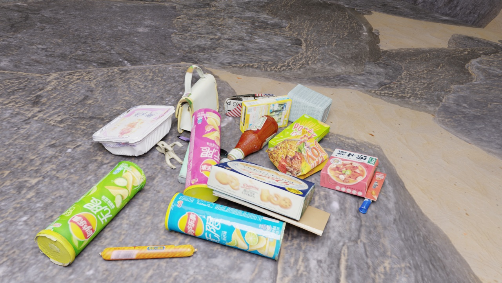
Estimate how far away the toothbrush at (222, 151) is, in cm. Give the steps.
Edge pixels: (179, 135), (226, 156)
True span across the line of sight ~ 12.6 cm
Span in pixels = sqrt((226 - 179)**2 + (156 - 135)**2) = 51 px
Focal length ~ 360 px
Depth = focal length * true span / span in pixels = 360 * 12.6 / 51 = 88.9 cm
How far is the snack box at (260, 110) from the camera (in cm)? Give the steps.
Edge pixels: (240, 116), (290, 109)
True span across the line of sight ~ 13.8 cm
Span in pixels = sqrt((290 - 240)**2 + (116 - 109)**2) = 50 px
Depth = focal length * true span / span in pixels = 360 * 13.8 / 50 = 99.4 cm
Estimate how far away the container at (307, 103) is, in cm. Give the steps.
Edge pixels: (291, 103), (331, 103)
True span across the line of sight ~ 11.5 cm
Span in pixels = 331 - 291 = 40 px
Depth = focal length * true span / span in pixels = 360 * 11.5 / 40 = 103.5 cm
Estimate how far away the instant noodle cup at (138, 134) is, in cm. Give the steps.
Edge pixels: (108, 150), (172, 106)
True span across the line of sight ~ 18.8 cm
Span in pixels = sqrt((172 - 108)**2 + (150 - 106)**2) = 78 px
Depth = focal length * true span / span in pixels = 360 * 18.8 / 78 = 86.8 cm
